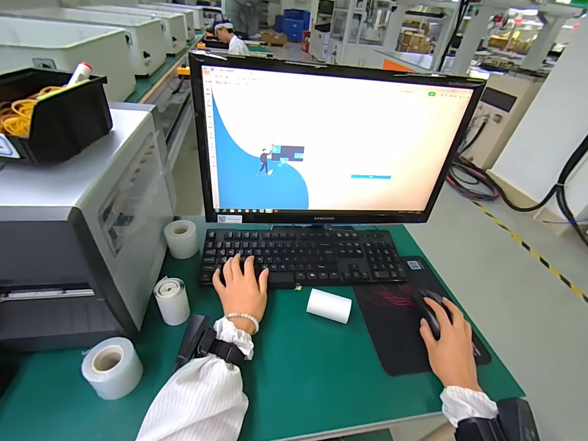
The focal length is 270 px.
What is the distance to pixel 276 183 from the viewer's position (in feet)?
1.825

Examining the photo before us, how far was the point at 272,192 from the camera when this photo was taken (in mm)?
564

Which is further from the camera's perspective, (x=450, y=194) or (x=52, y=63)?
(x=450, y=194)

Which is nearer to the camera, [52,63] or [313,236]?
[313,236]

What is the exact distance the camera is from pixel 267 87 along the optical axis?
0.450 meters

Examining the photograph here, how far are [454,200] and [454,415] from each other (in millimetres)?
2163

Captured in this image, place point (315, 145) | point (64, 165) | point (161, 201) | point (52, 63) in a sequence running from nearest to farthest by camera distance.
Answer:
point (64, 165) → point (315, 145) → point (161, 201) → point (52, 63)

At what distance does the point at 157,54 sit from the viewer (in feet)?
5.133

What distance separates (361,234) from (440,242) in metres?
2.055

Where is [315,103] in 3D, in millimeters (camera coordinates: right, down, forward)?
(39, -208, 483)

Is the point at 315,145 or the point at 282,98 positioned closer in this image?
the point at 282,98

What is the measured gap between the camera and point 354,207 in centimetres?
59.9

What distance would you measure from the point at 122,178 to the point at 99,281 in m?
0.150

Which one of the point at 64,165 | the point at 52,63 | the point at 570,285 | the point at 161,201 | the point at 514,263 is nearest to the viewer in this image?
the point at 64,165

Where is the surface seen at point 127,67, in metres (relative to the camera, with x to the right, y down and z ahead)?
(-0.744, -0.681, 1.213)

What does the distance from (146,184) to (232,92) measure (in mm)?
227

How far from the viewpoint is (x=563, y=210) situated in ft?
6.045

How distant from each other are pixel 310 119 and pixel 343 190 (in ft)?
0.540

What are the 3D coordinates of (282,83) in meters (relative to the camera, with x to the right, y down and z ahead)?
(-0.019, -0.227, 0.452)

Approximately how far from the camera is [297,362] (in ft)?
1.485

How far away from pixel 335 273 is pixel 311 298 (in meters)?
0.092

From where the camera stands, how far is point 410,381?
44.1 cm

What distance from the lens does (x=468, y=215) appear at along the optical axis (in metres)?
2.165
